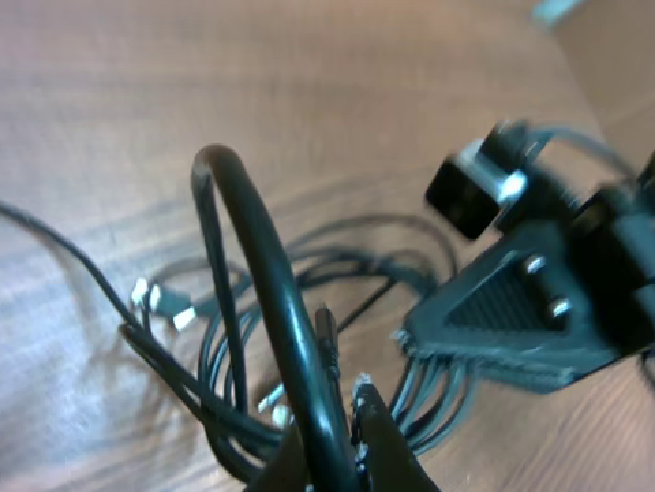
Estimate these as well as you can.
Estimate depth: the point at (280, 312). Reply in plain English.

The distance from the camera to the point at (280, 312) is 6.7 centimetres.

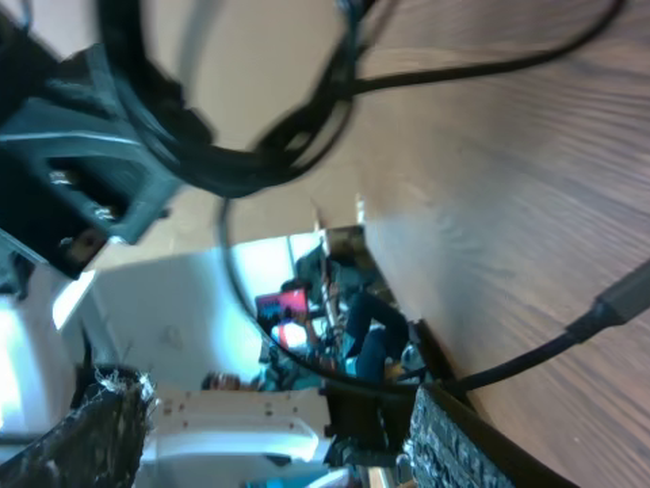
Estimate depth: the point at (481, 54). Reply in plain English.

The distance from the camera to the point at (481, 54) is 33.1 centimetres.

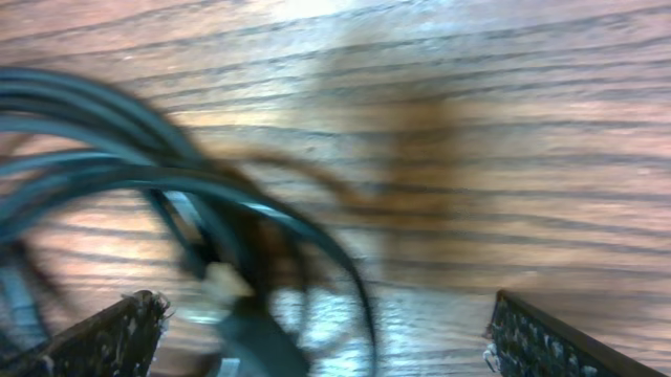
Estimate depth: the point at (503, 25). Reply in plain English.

The distance from the camera to the point at (503, 25) is 8.0 centimetres.

